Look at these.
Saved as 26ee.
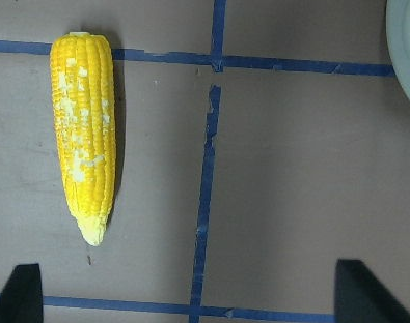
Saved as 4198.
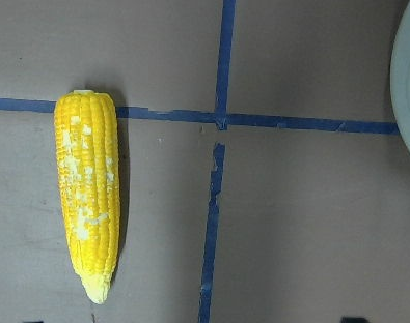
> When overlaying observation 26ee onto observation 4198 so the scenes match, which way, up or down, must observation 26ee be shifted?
down
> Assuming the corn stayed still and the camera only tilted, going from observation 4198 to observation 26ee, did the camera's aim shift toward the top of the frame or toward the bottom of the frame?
toward the bottom of the frame
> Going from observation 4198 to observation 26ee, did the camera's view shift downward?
yes
